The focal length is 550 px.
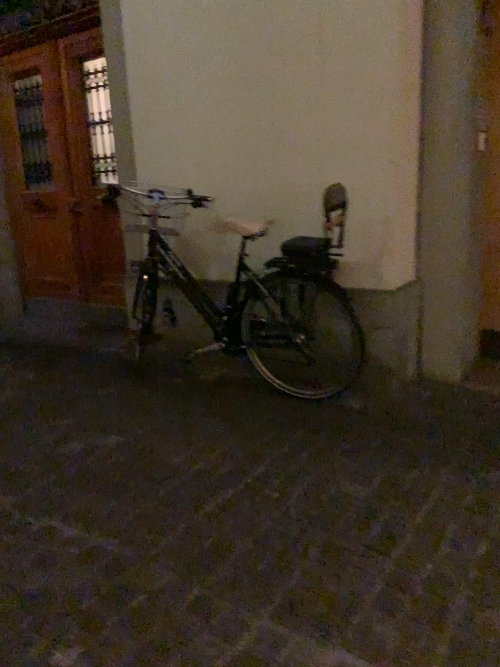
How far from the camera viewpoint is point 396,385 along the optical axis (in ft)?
9.65

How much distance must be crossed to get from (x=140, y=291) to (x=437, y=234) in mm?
1881

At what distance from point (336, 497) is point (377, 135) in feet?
5.35

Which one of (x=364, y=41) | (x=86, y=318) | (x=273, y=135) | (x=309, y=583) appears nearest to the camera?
(x=309, y=583)

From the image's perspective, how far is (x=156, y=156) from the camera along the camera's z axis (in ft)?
10.9

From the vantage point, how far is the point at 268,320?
122 inches

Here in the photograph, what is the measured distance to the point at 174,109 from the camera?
3.17m

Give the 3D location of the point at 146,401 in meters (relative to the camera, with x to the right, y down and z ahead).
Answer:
(-0.55, 0.40, 2.96)

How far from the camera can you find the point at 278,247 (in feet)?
9.18

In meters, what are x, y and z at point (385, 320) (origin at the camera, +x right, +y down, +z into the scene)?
(0.72, -0.03, 2.89)

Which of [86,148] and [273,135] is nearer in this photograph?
[273,135]

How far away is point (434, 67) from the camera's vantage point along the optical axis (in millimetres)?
2654

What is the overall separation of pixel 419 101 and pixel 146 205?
66.7 inches

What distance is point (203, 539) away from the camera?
1.83 meters

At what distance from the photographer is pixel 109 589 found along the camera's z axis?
5.33ft

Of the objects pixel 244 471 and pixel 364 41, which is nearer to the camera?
pixel 244 471

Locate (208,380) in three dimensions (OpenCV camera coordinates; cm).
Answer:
(-24, 32, 321)

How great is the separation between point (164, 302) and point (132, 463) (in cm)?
147

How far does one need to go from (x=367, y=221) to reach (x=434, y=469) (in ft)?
3.91

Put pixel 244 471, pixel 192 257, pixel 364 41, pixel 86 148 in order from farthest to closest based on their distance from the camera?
1. pixel 86 148
2. pixel 192 257
3. pixel 364 41
4. pixel 244 471

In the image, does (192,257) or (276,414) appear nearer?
(276,414)

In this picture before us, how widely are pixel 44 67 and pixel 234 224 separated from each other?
2.48 m

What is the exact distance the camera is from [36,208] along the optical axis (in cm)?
459
